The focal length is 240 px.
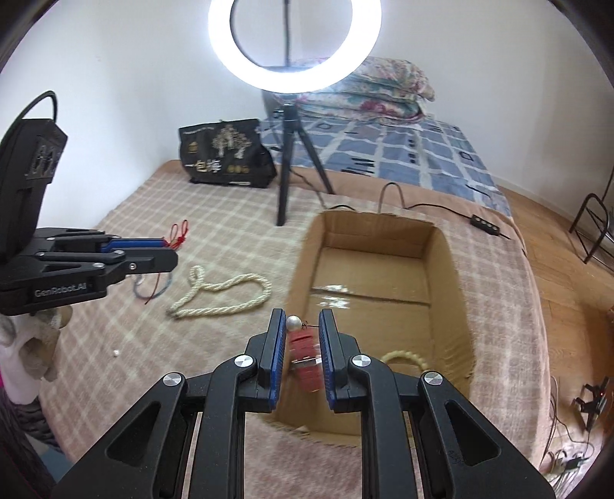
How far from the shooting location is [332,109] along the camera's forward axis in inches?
36.42

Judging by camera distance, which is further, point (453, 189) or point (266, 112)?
point (266, 112)

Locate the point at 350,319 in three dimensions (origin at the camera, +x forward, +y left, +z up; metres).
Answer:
(0.256, -0.054, -0.073)

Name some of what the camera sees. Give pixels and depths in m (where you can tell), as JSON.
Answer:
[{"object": "red watch strap", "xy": [305, 369], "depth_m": 0.168}, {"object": "pearl earring", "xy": [294, 323]}, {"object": "twisted pearl rope", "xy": [219, 298]}, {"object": "small white bead", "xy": [115, 352], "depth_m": 0.225}]

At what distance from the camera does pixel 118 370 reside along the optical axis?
0.688 ft

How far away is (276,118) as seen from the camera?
3.303 feet

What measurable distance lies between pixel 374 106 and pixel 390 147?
1.108ft

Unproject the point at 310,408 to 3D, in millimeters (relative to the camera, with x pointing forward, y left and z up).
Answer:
(188, -7, -145)

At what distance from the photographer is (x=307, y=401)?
0.192 meters

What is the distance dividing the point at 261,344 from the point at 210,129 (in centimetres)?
49.3

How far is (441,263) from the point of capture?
254 mm

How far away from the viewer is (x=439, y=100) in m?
1.003

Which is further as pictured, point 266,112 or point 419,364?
point 266,112

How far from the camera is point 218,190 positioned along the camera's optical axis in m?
0.489

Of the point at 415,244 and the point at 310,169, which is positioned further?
the point at 310,169

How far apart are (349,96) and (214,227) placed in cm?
87.4

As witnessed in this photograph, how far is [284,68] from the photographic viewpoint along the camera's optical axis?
10.30 inches

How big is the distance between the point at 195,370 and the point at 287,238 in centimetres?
22.9
